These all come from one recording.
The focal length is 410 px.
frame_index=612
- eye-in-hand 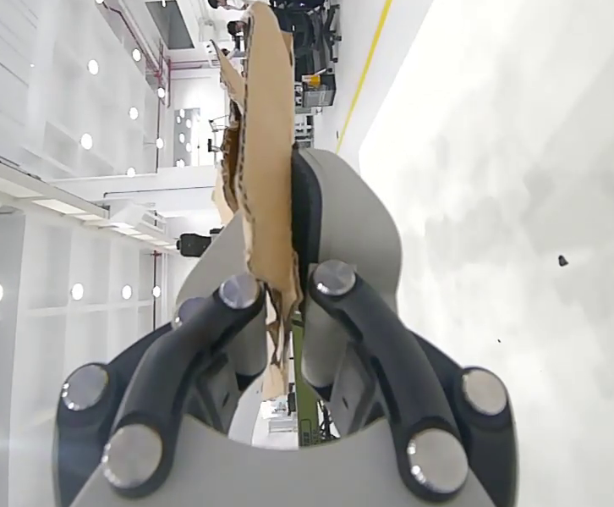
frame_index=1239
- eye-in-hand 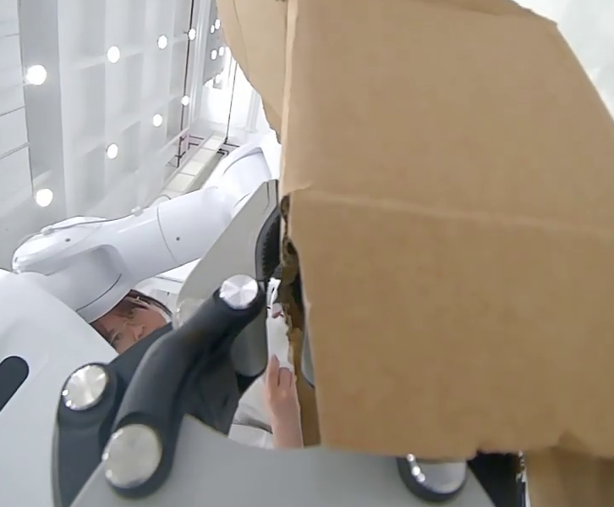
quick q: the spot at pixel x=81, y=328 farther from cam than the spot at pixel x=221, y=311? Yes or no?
Yes
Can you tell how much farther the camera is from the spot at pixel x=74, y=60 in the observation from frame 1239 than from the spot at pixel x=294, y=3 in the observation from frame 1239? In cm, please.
~438.8 centimetres
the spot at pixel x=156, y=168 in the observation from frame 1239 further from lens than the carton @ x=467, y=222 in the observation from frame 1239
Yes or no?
Yes
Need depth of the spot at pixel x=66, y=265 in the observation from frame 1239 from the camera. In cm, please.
~50.8 centimetres
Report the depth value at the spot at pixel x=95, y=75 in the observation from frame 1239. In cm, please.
~484.4 centimetres
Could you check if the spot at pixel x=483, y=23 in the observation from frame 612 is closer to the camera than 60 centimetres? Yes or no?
Yes
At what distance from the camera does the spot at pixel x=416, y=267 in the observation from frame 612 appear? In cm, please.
~56.7 centimetres
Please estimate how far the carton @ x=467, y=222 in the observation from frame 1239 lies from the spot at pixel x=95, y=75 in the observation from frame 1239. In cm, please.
~597.5 centimetres
